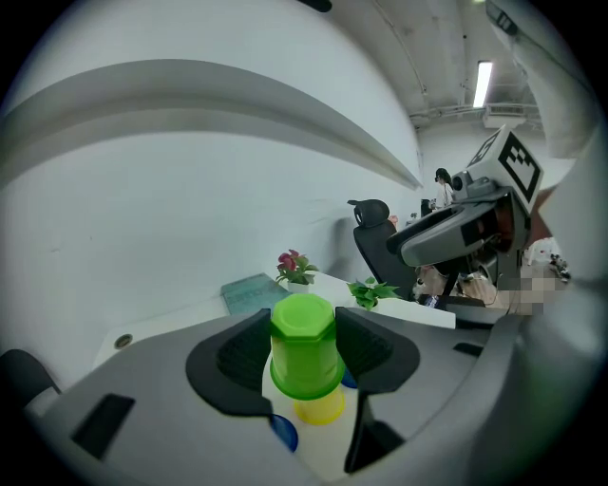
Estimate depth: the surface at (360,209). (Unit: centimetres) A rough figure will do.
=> 64 centimetres
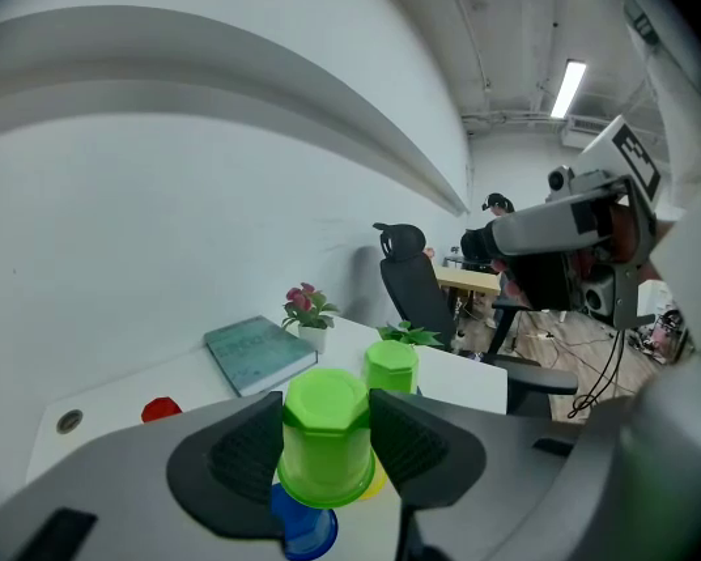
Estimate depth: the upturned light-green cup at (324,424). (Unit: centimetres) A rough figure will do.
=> 8 centimetres
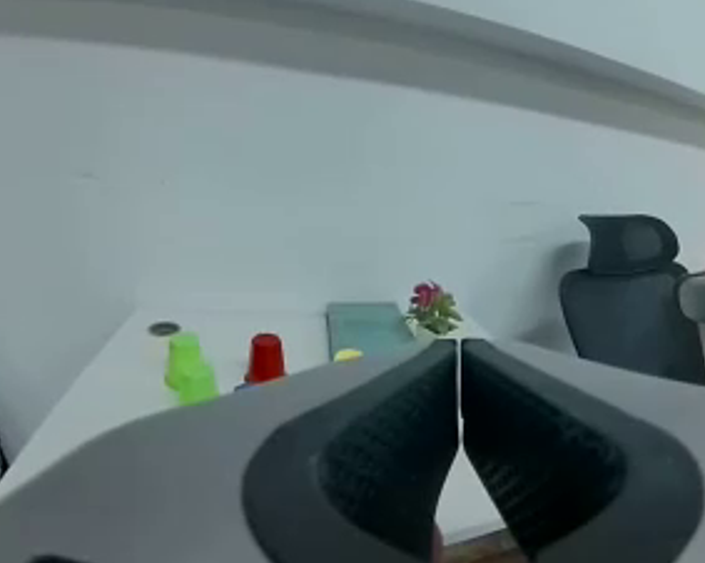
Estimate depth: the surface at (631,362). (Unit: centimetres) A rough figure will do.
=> 77 centimetres
